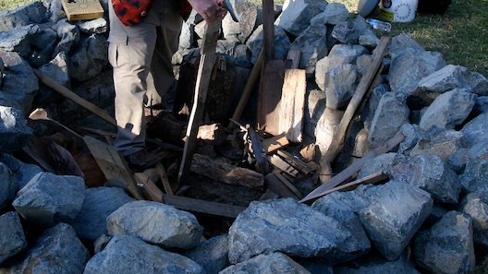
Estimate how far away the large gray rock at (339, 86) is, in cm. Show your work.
Opposite edges: (341, 64), (341, 108)
Physical size ≈ 30.7 cm
Size in pixels = 108 - 64 = 44 px
Focal length ≈ 630 px
Distance from the camera = focal length × physical size / size in pixels = 630 × 30.7 / 44 = 439.6 cm
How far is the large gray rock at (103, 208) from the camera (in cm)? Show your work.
Opposite edges: (120, 187), (79, 237)
Physical size ≈ 31.1 cm
Size in pixels = √((120 - 79)² + (237 - 187)²) = 65 px
Distance from the camera = focal length × physical size / size in pixels = 630 × 31.1 / 65 = 301.4 cm
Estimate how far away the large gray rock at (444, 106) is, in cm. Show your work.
Opposite edges: (464, 89), (424, 130)
Physical size ≈ 34.9 cm
Size in pixels = √((464 - 424)² + (130 - 89)²) = 57 px
Distance from the camera = focal length × physical size / size in pixels = 630 × 34.9 / 57 = 385.7 cm
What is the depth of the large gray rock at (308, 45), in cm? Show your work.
Opposite edges: (310, 24), (310, 72)
Physical size ≈ 36.6 cm
Size in pixels = 72 - 24 = 48 px
Distance from the camera = focal length × physical size / size in pixels = 630 × 36.6 / 48 = 480.4 cm
